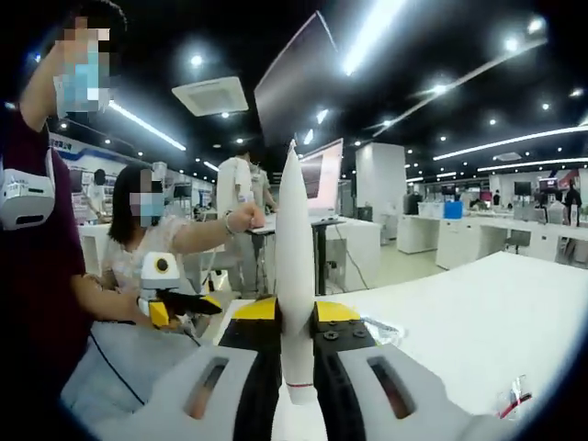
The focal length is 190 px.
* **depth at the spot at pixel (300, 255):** 0.10m.
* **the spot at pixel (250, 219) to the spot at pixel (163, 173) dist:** 5.44m.
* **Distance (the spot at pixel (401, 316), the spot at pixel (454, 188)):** 5.63m.
